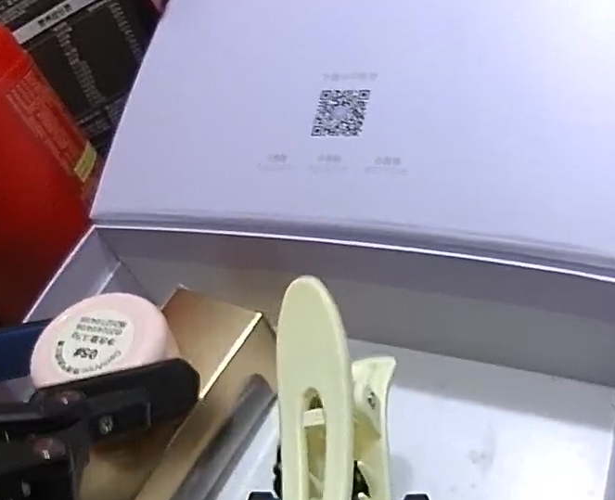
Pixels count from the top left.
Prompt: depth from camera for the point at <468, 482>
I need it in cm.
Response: The camera sees the point at <468, 482> at a depth of 17 centimeters.

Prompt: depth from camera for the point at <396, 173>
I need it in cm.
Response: The camera sees the point at <396, 173> at a depth of 18 centimeters.

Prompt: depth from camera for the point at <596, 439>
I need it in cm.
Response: The camera sees the point at <596, 439> at a depth of 16 centimeters.

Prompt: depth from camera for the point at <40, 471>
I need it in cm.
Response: The camera sees the point at <40, 471> at a depth of 10 centimeters.

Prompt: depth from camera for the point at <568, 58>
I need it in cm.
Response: The camera sees the point at <568, 58> at a depth of 17 centimeters.

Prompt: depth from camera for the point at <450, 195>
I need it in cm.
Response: The camera sees the point at <450, 195> at a depth of 17 centimeters.

